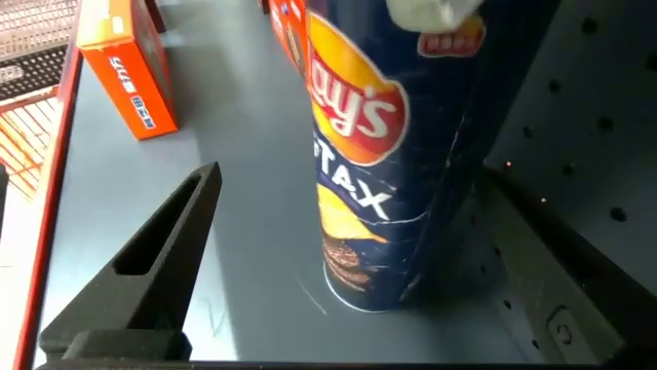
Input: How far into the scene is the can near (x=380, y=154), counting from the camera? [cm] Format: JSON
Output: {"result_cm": 10.7}
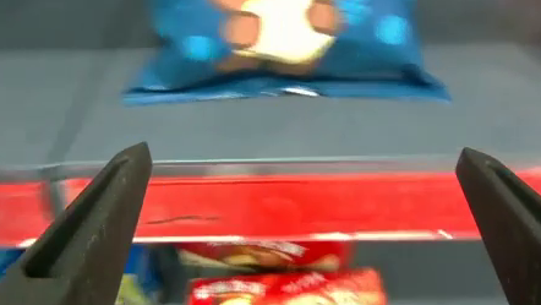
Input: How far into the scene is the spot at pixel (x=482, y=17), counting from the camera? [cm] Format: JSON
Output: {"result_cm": 33.8}
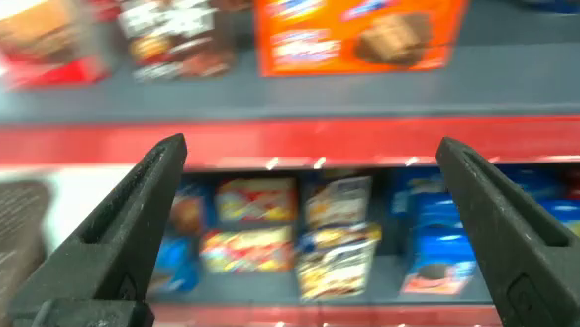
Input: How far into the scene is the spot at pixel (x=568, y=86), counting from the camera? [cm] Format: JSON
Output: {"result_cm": 31.1}
